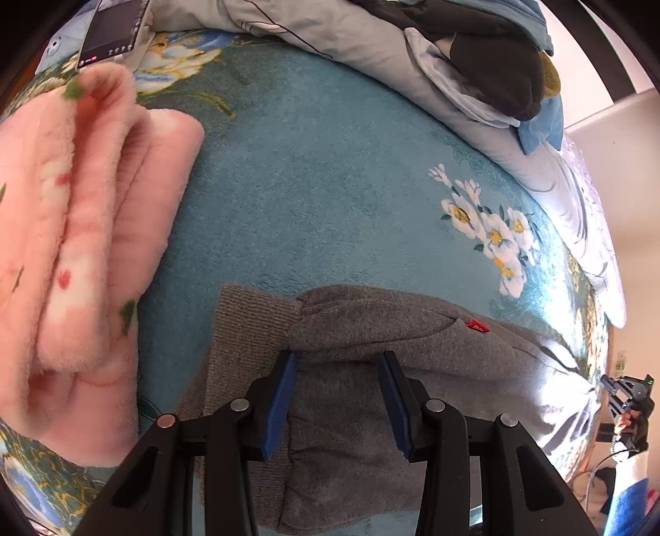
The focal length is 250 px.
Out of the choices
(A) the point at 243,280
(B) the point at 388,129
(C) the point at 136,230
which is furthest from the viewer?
(B) the point at 388,129

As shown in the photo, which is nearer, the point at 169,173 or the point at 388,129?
the point at 169,173

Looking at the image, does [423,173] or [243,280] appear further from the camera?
[423,173]

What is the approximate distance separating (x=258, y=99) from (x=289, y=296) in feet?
0.49

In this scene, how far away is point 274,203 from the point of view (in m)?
0.14

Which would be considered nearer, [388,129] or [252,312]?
[252,312]

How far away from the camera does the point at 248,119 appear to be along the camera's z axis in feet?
0.47

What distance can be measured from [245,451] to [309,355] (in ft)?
0.20

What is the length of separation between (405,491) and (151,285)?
186 mm

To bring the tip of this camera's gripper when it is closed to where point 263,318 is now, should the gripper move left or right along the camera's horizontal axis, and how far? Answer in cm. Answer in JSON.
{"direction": "left", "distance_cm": 3.2}

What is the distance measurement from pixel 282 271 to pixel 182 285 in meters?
0.06

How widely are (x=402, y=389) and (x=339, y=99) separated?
8.48 inches

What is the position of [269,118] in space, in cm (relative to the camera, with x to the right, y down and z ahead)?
(-4.5, -11.8, 15.0)

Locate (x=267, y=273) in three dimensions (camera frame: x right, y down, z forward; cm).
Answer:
(-3.6, -0.5, 13.6)

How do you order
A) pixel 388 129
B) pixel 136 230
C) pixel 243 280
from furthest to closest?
pixel 388 129
pixel 243 280
pixel 136 230

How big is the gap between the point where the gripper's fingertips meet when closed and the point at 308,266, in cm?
4.8

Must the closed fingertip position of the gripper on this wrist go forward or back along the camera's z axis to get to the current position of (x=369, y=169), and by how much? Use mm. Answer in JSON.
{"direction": "forward", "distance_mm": 40}

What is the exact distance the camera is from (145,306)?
10.9 cm

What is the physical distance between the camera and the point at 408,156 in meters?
0.19

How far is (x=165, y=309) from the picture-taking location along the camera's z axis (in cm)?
11.3

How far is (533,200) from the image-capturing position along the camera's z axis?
246 mm

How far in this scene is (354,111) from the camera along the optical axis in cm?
17.7

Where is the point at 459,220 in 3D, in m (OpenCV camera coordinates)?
(0.110, -0.054, 0.194)

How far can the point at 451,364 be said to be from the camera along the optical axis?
0.412 ft

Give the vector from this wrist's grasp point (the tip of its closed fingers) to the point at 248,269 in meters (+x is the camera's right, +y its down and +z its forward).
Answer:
(-0.046, -0.042, 0.002)

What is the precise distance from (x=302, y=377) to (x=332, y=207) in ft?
0.34

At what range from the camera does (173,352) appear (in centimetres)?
11.1
